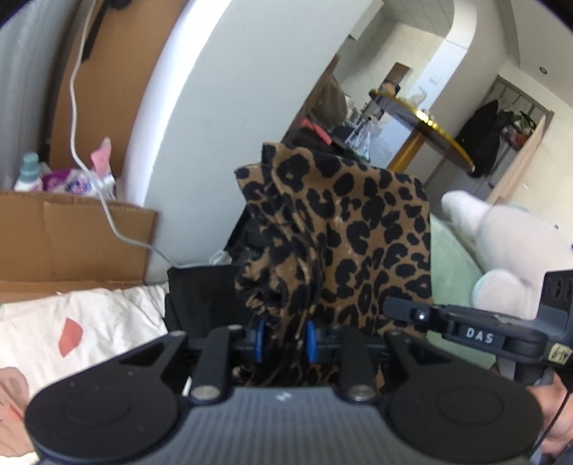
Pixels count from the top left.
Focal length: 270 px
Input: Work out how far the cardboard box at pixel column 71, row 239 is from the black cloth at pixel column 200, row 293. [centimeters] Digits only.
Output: 30.9
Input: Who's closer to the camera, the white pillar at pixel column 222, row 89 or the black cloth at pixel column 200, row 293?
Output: white pillar
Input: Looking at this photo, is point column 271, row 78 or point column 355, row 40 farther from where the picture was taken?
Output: point column 355, row 40
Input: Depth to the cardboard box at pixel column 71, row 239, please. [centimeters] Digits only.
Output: 38.7
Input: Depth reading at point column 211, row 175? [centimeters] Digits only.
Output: 46.1
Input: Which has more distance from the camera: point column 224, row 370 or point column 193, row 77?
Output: point column 193, row 77
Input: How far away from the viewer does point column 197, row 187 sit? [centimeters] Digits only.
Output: 46.5
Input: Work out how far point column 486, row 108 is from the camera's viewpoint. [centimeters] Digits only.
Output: 170.2
